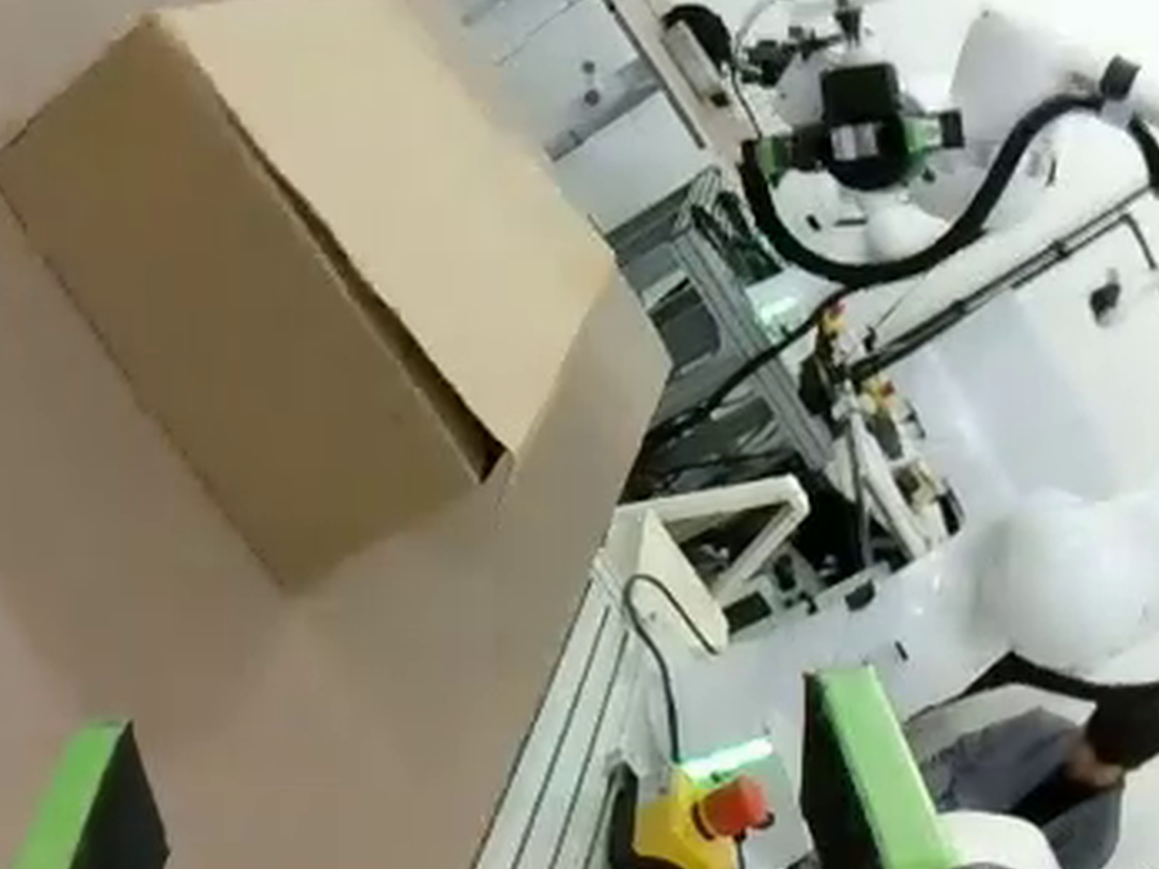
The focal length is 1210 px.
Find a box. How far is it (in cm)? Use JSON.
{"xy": [305, 269], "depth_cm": 37.0}
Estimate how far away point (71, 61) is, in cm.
46.6
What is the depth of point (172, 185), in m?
0.37
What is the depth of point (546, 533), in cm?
63.3
